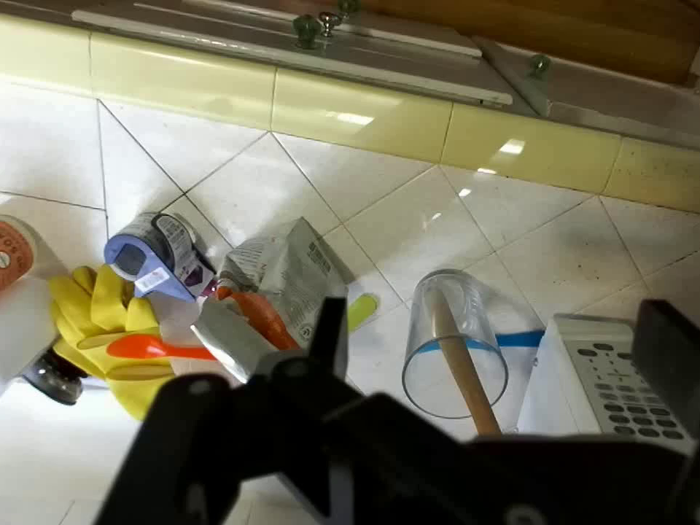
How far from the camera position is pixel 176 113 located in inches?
19.13

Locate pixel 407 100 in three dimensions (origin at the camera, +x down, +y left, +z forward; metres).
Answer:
(-0.139, -0.050, 0.457)

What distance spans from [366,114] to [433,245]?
5.64 inches

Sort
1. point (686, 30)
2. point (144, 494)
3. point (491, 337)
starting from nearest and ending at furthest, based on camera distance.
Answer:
point (144, 494)
point (491, 337)
point (686, 30)

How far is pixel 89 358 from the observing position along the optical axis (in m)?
0.571

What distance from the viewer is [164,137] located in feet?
1.638

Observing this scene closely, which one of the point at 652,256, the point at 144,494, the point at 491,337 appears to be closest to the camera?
the point at 144,494

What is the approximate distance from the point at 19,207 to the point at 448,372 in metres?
0.443

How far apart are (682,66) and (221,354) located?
1310 millimetres

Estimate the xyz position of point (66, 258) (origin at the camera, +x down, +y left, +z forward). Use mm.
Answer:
(-4, 289, 572)

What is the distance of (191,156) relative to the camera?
505 millimetres

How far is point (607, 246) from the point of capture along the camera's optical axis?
0.508 metres

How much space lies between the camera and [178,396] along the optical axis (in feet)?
0.351

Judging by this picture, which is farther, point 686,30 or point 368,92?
point 686,30

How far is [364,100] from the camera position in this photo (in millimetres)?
460

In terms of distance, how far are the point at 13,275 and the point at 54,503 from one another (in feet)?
1.097

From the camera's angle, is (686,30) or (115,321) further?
(686,30)

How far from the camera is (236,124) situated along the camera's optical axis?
1.593 ft

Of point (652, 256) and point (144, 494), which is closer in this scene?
point (144, 494)

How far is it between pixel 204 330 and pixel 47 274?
29.0 centimetres

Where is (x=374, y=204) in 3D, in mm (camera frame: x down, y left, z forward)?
(-55, -24, 510)

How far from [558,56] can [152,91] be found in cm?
104.9

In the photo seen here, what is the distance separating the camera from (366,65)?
498 mm
